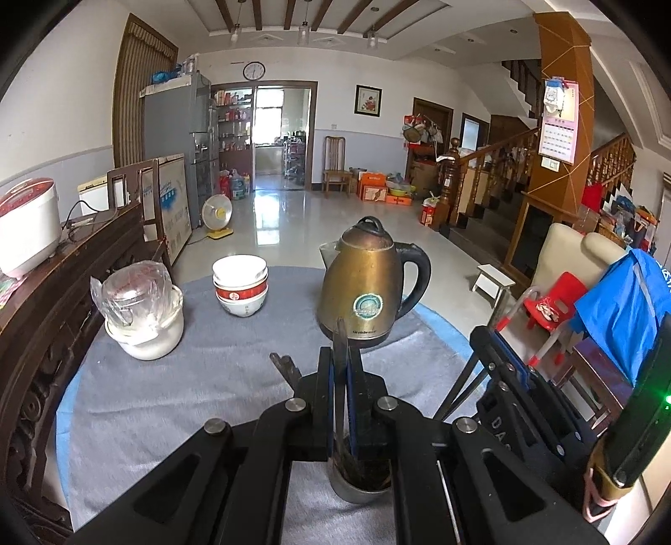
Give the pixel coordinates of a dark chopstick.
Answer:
(341, 330)

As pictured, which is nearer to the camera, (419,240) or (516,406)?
(516,406)

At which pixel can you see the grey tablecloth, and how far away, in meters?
[167, 398], 0.340 meters

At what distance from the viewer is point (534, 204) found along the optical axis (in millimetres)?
1516

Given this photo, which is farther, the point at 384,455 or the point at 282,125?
the point at 282,125

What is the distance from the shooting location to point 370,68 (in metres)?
3.26

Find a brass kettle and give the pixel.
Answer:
[369,289]

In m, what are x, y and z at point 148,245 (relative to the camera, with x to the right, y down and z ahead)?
(-1.067, -0.241, 1.179)

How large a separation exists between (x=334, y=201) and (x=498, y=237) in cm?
243.0

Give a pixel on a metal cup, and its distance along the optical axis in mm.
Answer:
[360, 488], 192 mm

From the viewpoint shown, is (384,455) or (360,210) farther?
(360,210)

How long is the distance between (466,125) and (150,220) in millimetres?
5682

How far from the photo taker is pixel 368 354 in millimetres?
477

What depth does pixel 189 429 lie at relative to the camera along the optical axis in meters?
0.30

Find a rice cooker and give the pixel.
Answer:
[25, 226]

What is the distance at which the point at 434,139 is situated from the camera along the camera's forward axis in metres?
4.21

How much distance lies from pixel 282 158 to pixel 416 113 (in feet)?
8.85

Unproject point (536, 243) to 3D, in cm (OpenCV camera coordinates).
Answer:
(167.6, -37.2, 163.8)

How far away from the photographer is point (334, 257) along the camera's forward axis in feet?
1.47

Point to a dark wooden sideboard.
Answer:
[50,293]

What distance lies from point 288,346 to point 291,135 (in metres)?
4.54

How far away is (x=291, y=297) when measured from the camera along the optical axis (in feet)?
2.03

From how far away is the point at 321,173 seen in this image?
424.2 cm
